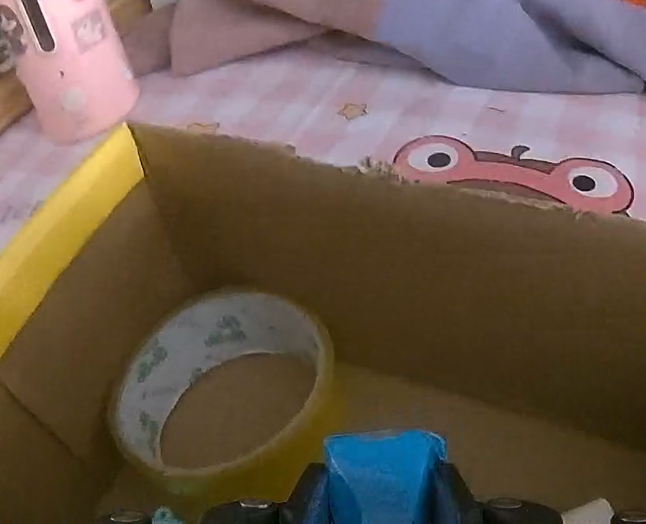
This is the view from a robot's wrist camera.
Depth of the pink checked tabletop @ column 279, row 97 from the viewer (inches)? 17.0
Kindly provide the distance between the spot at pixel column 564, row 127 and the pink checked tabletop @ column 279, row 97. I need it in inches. 8.1
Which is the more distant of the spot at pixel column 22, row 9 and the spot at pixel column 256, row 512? spot at pixel column 22, row 9
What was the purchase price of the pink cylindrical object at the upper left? The photo cannot tell.
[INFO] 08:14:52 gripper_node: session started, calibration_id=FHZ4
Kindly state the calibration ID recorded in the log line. The calibration ID recorded in the log line is FHZ4.
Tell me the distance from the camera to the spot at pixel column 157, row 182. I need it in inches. 8.8
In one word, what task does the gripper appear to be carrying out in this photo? Packing
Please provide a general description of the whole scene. An open brown cardboard box with a yellow strip along one edge holds a roll of clear, yellowish tape. A blue object is visible between dark gripper parts at the bottom of the view. Behind the box are a pink checked surface with a cartoon design, some folded fabric and a pink cylindrical object.
